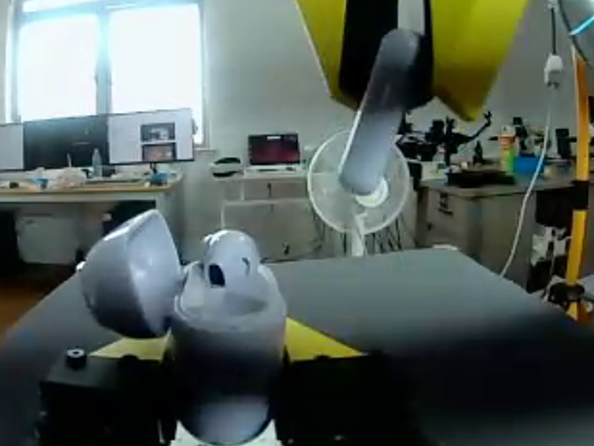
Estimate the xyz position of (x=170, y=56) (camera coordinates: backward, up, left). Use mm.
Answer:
(-2644, 1199, 899)

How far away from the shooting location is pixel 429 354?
384 mm

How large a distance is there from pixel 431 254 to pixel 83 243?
263.8cm

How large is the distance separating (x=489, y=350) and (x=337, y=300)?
0.722ft

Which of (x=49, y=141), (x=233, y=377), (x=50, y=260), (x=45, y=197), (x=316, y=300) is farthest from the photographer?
(x=50, y=260)

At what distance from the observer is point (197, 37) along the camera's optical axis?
2637mm

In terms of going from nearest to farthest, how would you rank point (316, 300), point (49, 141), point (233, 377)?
1. point (233, 377)
2. point (316, 300)
3. point (49, 141)

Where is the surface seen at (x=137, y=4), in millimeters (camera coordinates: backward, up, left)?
(-2505, 1608, 1144)

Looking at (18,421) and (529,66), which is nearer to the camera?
(18,421)

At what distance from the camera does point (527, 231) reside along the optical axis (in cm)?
153.4

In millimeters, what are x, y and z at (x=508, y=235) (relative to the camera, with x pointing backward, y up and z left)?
(-1484, -76, -861)

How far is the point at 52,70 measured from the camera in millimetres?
2525

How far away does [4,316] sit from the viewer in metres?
1.837

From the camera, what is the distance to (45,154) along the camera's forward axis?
2.229 metres

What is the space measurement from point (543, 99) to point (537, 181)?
5.945 feet

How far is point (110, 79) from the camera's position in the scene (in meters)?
2.613

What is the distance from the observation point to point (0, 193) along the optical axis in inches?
71.82

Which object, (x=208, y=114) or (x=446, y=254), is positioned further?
(x=208, y=114)

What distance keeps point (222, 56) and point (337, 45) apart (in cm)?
281.0

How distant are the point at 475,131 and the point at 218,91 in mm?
1879

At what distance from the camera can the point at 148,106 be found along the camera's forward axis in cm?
269.8

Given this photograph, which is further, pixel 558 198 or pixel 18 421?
pixel 558 198

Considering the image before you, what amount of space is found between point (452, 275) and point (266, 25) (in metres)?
2.504
